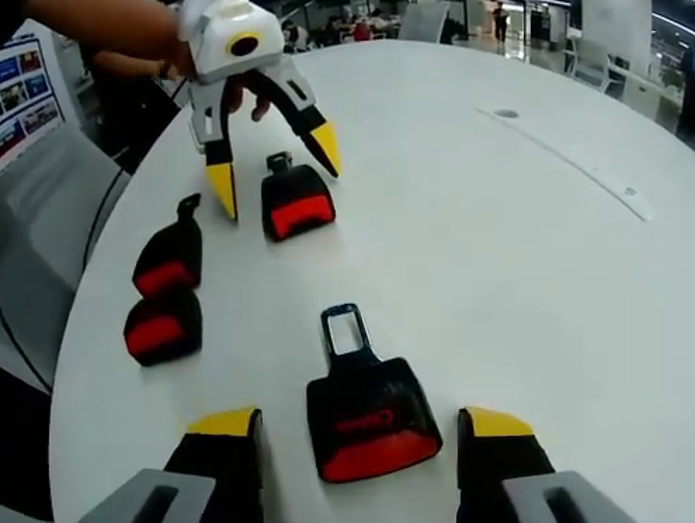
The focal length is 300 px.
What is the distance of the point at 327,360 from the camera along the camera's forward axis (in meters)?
0.151

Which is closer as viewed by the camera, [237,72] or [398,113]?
[237,72]

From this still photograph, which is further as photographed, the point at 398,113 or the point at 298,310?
the point at 398,113

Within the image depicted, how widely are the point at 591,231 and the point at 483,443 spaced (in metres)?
0.218

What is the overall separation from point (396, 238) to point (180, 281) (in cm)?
15.8

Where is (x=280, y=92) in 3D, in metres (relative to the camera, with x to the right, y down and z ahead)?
(-0.059, -0.151, 0.229)

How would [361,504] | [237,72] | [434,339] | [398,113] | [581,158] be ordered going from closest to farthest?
[361,504]
[434,339]
[237,72]
[581,158]
[398,113]

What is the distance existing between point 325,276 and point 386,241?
5.1cm

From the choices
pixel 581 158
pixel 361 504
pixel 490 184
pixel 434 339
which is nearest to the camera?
pixel 361 504

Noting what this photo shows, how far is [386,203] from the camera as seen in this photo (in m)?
0.241

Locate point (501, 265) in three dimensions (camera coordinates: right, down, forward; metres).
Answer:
(0.102, 0.001, 0.178)

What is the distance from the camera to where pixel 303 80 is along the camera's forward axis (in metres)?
0.230

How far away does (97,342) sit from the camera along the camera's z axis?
184 mm

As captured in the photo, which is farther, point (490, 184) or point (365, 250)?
point (490, 184)

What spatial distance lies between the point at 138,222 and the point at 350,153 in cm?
27.9

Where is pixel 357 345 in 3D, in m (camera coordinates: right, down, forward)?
(0.005, 0.044, 0.153)

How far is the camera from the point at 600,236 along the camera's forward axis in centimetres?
18.0

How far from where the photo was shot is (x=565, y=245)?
0.180 metres

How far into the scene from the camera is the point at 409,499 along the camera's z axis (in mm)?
95

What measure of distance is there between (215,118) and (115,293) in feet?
0.617

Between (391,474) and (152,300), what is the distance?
0.573ft

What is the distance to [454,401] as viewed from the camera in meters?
0.125

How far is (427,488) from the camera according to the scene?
98 millimetres
